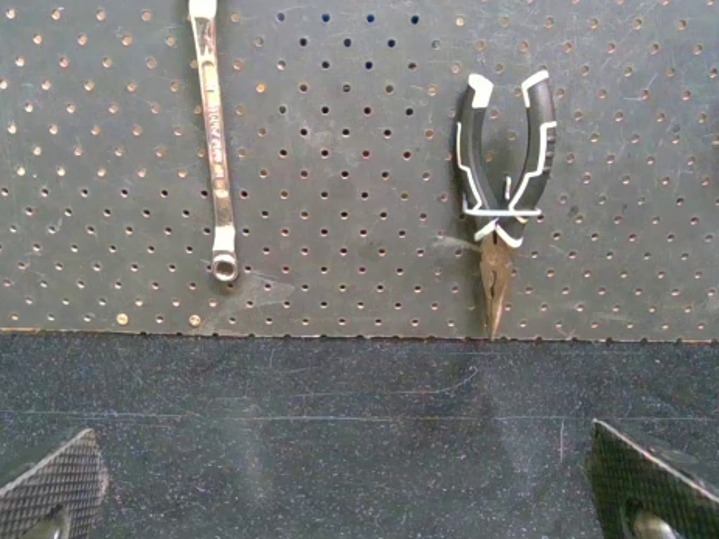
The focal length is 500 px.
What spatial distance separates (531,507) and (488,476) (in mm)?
25

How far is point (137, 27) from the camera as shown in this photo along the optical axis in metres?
0.28

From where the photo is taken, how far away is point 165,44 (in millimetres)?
288

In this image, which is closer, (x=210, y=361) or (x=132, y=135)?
(x=132, y=135)

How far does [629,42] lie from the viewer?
0.30 metres

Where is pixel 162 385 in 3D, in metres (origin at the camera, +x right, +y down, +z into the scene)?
(-0.127, 0.075, 0.317)

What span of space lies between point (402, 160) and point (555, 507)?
0.21 m

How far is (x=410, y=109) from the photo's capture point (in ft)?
1.01

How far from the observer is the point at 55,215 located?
1.057 feet

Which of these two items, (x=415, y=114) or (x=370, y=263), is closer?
(x=415, y=114)

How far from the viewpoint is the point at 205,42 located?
280mm

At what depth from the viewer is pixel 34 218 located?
0.32 m

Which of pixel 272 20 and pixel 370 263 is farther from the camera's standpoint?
pixel 370 263

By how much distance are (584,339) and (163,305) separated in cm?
30.7

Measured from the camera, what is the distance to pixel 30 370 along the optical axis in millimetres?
320

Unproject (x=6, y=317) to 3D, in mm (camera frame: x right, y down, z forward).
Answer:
(-255, 35, 348)

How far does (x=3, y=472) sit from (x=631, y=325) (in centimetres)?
39.3

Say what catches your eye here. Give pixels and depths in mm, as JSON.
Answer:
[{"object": "pliers", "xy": [534, 157], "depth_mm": 286}]
